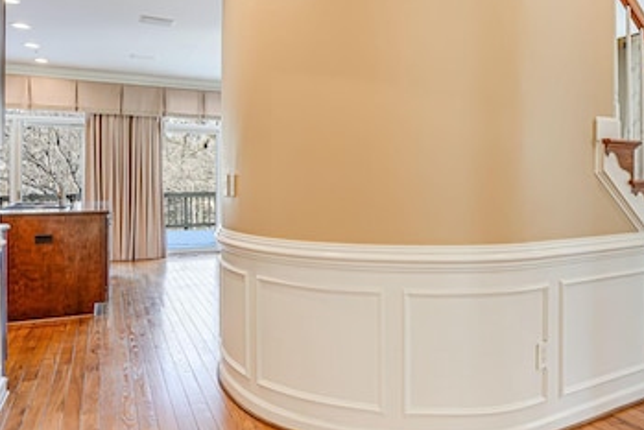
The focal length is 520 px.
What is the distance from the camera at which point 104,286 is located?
4916 mm

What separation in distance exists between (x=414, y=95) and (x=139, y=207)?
6.40 metres

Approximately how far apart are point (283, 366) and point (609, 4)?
243cm

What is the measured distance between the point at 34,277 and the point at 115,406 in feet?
7.39

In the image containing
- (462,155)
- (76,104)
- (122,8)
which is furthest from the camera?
(76,104)

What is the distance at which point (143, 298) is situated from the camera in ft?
18.1

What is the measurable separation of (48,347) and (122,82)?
4823mm

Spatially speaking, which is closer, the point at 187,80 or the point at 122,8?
the point at 122,8

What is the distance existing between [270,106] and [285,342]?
115 centimetres

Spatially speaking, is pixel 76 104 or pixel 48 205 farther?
pixel 76 104

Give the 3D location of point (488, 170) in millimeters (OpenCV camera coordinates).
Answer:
(744, -199, 2230)

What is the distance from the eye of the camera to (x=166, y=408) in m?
2.90

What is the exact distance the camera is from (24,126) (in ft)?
25.6

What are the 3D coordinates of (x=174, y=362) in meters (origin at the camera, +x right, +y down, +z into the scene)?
(-0.94, 0.95, 3.61)

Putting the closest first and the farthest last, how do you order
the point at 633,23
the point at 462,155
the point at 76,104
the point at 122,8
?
the point at 462,155
the point at 633,23
the point at 122,8
the point at 76,104

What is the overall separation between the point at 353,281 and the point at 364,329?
0.22 metres

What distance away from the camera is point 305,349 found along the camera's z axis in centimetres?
250

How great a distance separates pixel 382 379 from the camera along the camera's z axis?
92.4 inches

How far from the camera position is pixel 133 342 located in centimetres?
407

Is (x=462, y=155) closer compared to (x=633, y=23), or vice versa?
(x=462, y=155)

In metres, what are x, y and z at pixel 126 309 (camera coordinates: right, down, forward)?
(-1.77, 0.85, 5.08)

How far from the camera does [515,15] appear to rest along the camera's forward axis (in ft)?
7.24

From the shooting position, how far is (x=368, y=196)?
2.31 metres
